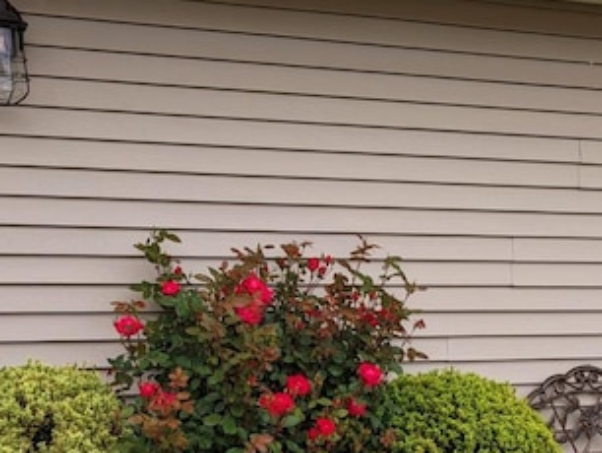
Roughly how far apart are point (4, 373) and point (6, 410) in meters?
0.20

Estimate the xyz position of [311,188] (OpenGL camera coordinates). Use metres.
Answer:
(0.04, 0.15, -3.30)

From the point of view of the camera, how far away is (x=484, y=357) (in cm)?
354

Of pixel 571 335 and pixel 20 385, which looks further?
pixel 571 335

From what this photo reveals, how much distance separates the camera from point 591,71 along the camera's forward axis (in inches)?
147

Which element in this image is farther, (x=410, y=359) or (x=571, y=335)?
(x=571, y=335)

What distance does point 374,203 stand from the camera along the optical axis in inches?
133

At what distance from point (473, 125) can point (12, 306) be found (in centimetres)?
199

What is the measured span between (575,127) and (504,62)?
44 centimetres

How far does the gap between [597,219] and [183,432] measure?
2.16 m

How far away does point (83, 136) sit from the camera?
298 cm

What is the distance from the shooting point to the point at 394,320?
9.81 feet

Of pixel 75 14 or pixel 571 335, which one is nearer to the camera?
pixel 75 14

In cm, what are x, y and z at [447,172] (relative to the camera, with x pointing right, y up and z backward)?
(60, 22, -350)

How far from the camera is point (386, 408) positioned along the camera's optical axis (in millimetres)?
2951

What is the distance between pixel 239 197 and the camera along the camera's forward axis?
125 inches

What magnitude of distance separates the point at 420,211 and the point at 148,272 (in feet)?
3.77

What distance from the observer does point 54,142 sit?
295cm

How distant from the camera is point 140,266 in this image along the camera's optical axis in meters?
3.05

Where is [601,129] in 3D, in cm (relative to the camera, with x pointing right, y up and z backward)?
(131, 42, -375)

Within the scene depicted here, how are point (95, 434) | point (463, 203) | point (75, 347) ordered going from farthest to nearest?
1. point (463, 203)
2. point (75, 347)
3. point (95, 434)

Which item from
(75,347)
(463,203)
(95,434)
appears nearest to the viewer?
(95,434)

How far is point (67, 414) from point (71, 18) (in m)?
1.42
